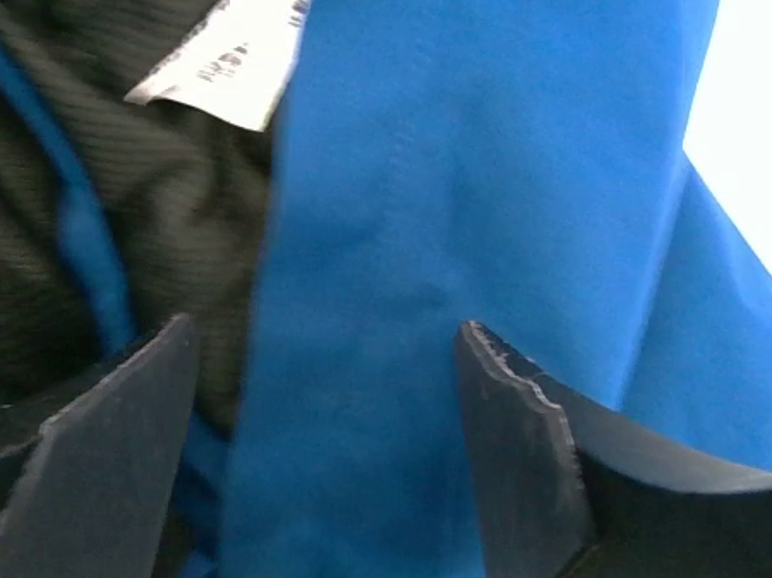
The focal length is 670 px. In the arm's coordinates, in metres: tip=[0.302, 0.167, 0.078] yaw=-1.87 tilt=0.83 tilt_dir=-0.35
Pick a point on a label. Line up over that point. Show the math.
Label: pixel (225, 66)
Where the gripper would land: (325, 338)
Gap right in the image ≈ -0.020 m
Gap up in the image ≈ 0.058 m
Image right, in the arm's axes = (cos(yaw), sin(yaw)) = (cos(-1.87), sin(-1.87)) = (-0.295, -0.956)
Image up, in the arm's axes = (-sin(yaw), cos(yaw)) = (0.956, -0.295)
Move = gap right · image right + gap up · image up = -0.020 · (-0.295, -0.956) + 0.058 · (0.956, -0.295) = (0.061, 0.002) m
New position = tip + move = (0.302, 0.167) + (0.061, 0.002) = (0.363, 0.169) m
Length of the move = √(0.061² + 0.002²) = 0.061 m
Lined up to begin with (within 0.02 m)? 0.061 ≥ 0.02, so no
